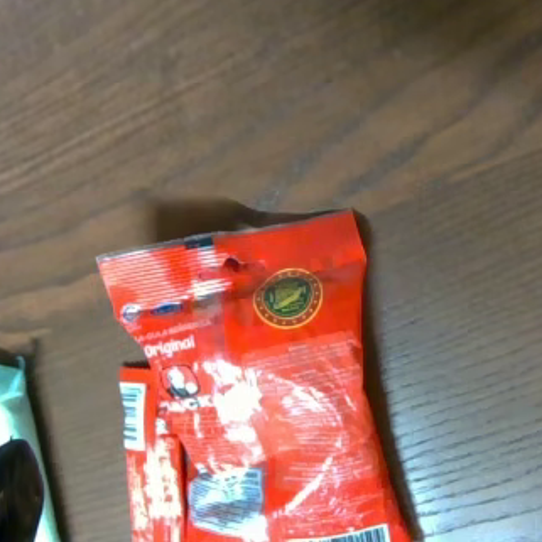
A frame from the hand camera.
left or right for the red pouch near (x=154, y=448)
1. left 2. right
1

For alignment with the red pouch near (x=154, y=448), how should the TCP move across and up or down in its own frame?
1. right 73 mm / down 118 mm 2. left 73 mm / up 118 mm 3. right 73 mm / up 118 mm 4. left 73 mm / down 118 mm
4

